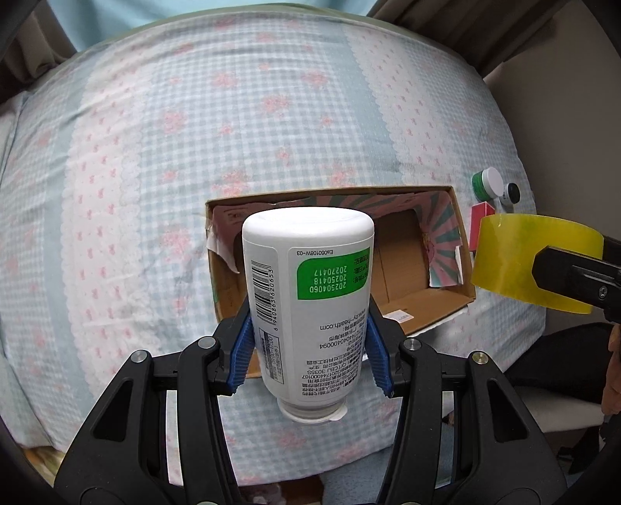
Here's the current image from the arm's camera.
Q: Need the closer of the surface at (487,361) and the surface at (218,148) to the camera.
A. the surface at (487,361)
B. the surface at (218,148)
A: A.
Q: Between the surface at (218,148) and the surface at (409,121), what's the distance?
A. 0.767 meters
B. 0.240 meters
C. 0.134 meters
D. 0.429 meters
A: D.
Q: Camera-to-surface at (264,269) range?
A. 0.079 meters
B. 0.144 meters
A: A.
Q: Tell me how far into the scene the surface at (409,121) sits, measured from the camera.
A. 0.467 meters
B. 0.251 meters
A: A.
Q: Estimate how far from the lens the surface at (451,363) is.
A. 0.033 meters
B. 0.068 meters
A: B.
